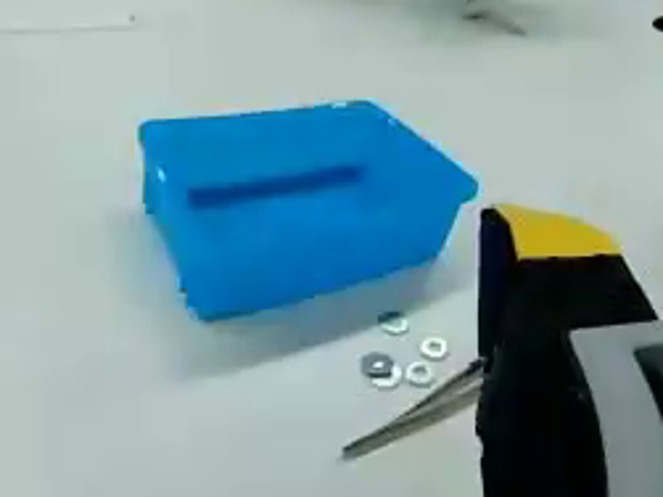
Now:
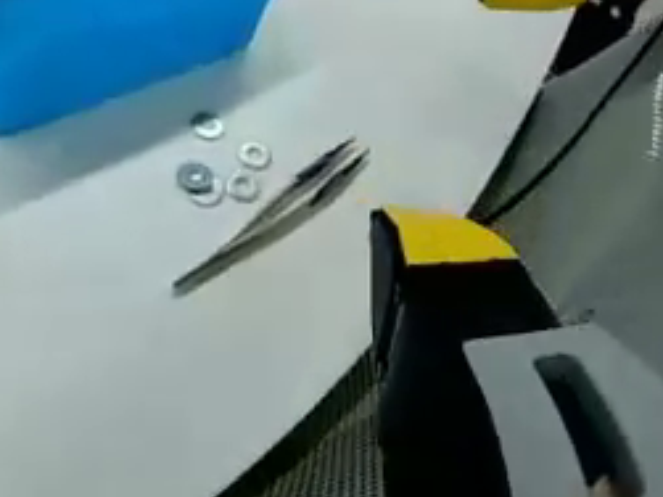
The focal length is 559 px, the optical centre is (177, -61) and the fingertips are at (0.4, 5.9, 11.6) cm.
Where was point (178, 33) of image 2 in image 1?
[373, 242]
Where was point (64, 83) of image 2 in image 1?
[271, 281]
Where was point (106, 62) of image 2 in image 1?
[311, 263]
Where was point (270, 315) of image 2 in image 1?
[428, 480]
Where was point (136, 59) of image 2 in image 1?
[336, 263]
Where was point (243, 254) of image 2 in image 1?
[413, 428]
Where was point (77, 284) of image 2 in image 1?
[258, 443]
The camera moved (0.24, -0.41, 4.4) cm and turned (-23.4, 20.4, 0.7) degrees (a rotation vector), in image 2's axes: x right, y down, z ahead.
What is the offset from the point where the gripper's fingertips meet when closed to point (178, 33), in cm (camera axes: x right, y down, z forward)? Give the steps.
Match in image 1: (373, 242)
Lens distortion: too large to triangulate
Depth ~ 25.2 cm
Right of the camera = (x - centre x) * depth / focal length = (178 - 177) * 25.2 / 559 = 0.0 cm
Down from the camera = (y - centre y) * depth / focal length = (33 - (-61)) * 25.2 / 559 = 4.2 cm
Offset = (right, down, depth) - fingertips = (0.0, 4.2, 25.2) - (0.4, 5.9, 11.6) = (-0.4, -1.7, 13.6) cm
Between the fingers? no
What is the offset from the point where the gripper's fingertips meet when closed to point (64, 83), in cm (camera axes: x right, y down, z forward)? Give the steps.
Match in image 1: (271, 281)
Lens distortion: too large to triangulate
Depth ~ 22.2 cm
Right of the camera ~ -4.7 cm
Down from the camera ~ 5.9 cm
Offset = (right, down, depth) - fingertips = (-4.7, 5.9, 22.2) - (0.4, 5.9, 11.6) = (-5.1, 0.0, 10.6) cm
Between the fingers? no
